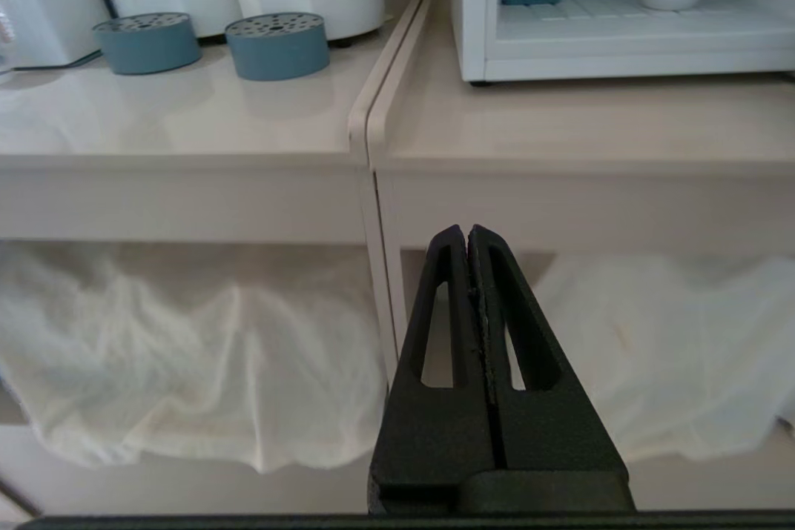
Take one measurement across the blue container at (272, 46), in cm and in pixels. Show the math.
Physical span ≈ 11.1 cm
Edges: (232, 54), (325, 38)
Apparent span = √((325 - 232)² + (54 - 38)²) = 94 px
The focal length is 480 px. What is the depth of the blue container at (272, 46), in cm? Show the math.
Depth = focal length · physical span / apparent span = 480 · 11.1 / 94 = 56.7 cm
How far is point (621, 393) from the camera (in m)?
0.698
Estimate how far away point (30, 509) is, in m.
0.982
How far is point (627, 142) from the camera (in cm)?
41.2
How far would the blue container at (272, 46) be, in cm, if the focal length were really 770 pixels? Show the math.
Depth = focal length · physical span / apparent span = 770 · 11.1 / 94 = 90.9 cm
